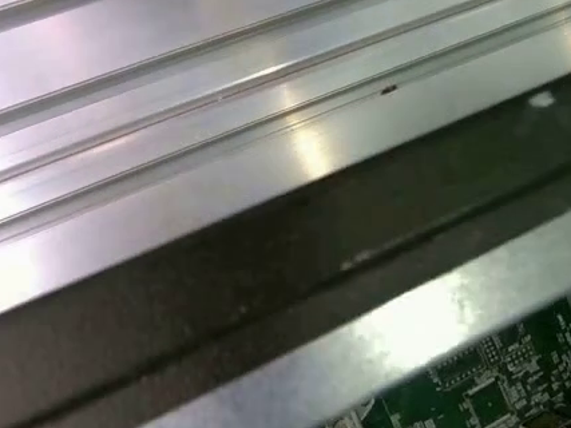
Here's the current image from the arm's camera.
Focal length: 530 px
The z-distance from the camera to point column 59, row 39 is 21 cm.
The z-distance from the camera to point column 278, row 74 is 22 cm.
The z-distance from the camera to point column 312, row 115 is 22 cm.
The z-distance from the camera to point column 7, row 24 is 20 cm.
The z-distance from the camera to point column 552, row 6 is 26 cm.
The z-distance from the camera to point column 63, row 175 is 20 cm.
